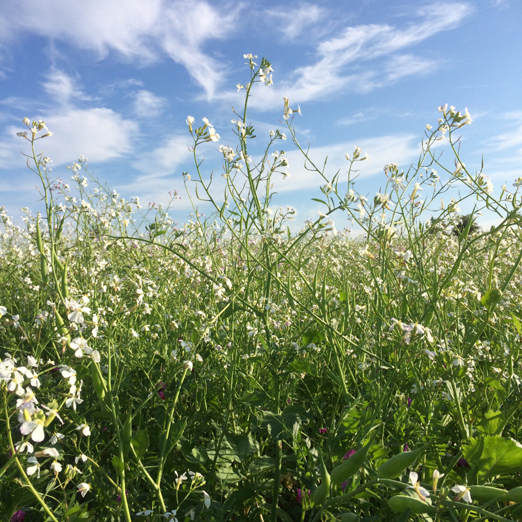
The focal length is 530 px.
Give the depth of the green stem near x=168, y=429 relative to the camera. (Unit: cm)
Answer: 49.3 centimetres
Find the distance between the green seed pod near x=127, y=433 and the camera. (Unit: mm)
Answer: 468 millimetres
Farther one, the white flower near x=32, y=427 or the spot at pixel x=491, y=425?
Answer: The spot at pixel x=491, y=425
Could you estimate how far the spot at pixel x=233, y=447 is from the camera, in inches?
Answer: 24.8 inches
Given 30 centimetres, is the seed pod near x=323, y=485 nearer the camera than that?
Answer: No
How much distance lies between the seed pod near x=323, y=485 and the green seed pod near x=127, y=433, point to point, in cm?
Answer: 17.6 centimetres
